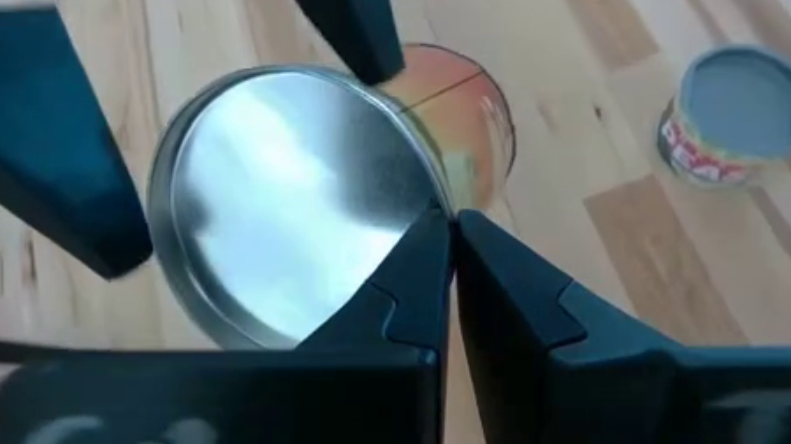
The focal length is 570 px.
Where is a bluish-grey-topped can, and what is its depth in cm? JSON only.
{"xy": [740, 113], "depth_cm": 29.5}
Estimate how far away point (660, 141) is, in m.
0.34
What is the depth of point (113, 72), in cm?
42.1
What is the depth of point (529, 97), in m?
0.37
